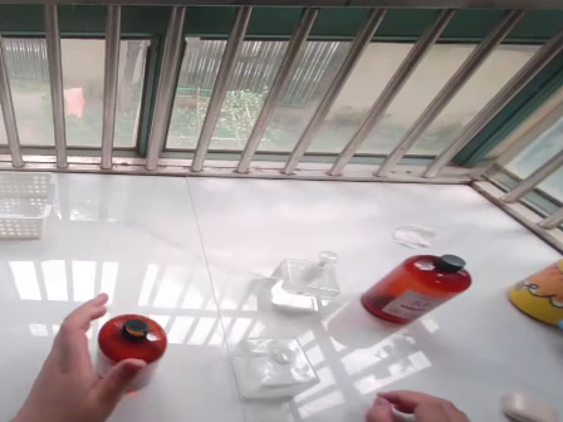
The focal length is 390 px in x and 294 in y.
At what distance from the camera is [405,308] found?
0.64m

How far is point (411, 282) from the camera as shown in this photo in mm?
621

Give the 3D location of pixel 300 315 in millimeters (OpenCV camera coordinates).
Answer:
(24, 202, 639)

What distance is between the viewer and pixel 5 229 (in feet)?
1.73

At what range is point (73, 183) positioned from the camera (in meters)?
0.80

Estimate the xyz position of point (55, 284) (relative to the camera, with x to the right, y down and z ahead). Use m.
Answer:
(-0.689, 0.320, 1.109)

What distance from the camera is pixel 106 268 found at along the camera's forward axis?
1172 millimetres

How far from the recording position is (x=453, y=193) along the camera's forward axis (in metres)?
1.09

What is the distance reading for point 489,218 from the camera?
105.3 centimetres

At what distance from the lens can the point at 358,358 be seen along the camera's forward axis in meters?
1.56

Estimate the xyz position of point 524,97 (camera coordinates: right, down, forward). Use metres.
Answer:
(0.404, -0.276, 1.023)

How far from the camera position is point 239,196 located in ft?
3.01
